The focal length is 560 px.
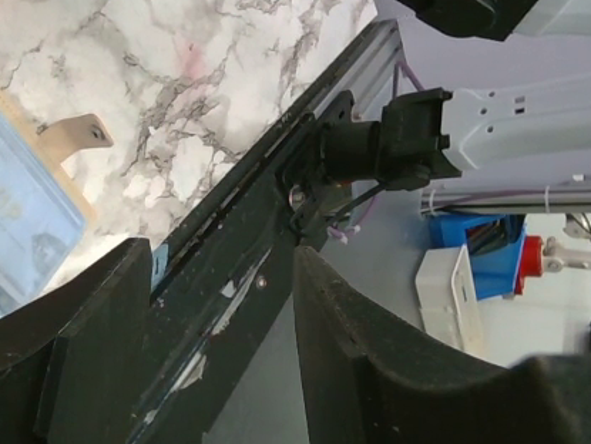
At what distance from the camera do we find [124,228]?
1.204ft

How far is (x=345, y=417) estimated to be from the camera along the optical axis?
3.10 inches

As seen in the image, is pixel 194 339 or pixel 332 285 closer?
pixel 332 285

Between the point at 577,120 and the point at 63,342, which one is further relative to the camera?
the point at 577,120

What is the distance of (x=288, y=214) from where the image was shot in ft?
1.811

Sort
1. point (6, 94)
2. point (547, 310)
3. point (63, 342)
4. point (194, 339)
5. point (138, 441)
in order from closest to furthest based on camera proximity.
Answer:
point (63, 342)
point (6, 94)
point (138, 441)
point (194, 339)
point (547, 310)

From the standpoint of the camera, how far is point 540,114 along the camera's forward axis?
1.516ft

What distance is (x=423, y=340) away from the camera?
0.287ft

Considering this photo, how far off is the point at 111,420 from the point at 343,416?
2.19 inches

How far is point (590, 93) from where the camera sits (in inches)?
17.40

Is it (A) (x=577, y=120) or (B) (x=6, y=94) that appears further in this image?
(A) (x=577, y=120)

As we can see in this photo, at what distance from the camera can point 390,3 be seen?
2.570 feet

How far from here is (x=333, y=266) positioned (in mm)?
645

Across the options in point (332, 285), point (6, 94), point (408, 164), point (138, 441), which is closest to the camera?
point (332, 285)

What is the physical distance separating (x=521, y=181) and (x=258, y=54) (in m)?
0.521

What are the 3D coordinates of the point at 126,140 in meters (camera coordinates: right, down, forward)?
(-0.115, -0.055, 0.367)

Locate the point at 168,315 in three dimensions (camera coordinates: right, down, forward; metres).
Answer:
(-0.094, 0.069, 0.408)

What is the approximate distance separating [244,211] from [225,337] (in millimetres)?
110

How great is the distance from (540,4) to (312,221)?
12.74 inches

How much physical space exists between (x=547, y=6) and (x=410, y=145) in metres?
0.221

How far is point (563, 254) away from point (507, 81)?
0.844 meters

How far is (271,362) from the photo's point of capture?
0.525 metres

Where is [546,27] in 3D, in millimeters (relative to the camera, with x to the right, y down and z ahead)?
(143, -112, 328)
